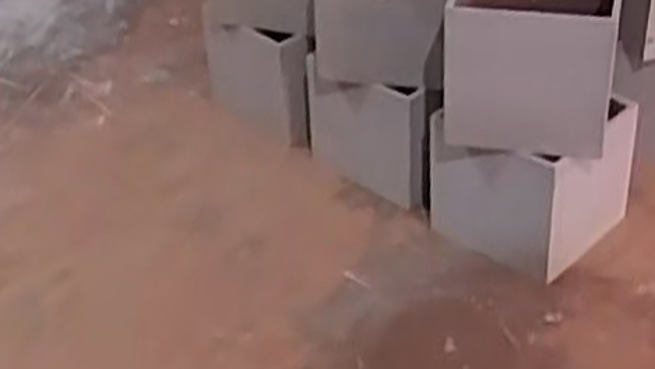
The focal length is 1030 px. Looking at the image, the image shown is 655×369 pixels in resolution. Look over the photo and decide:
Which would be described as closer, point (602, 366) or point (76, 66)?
point (602, 366)

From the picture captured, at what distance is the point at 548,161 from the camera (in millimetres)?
715

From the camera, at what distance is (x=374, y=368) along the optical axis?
0.71 metres

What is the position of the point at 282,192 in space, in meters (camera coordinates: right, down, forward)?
(-0.038, 0.006, 0.867)

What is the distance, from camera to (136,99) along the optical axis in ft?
3.35

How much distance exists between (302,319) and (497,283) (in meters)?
0.15

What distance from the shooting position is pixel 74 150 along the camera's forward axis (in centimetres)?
93.7

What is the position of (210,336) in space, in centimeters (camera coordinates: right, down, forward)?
(-8.4, 10.8, 74.3)

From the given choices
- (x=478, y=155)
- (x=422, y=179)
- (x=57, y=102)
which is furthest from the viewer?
(x=57, y=102)

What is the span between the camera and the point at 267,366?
71.5cm

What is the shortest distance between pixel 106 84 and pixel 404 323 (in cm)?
45.0

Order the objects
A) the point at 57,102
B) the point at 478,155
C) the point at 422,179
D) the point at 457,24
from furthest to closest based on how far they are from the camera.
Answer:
1. the point at 57,102
2. the point at 422,179
3. the point at 478,155
4. the point at 457,24

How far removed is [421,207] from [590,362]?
0.700 feet

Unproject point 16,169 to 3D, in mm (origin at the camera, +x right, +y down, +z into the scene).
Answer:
(-279, -13, 921)

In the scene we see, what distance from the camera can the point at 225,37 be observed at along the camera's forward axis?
90.4 cm

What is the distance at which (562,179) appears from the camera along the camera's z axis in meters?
0.72

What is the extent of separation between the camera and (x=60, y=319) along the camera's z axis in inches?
30.10

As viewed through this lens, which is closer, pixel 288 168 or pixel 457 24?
pixel 457 24

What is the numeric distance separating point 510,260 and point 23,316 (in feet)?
1.21

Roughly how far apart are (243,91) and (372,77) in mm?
148

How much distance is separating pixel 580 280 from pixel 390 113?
19.4 cm

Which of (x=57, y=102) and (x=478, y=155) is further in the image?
(x=57, y=102)

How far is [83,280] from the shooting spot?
0.79 metres
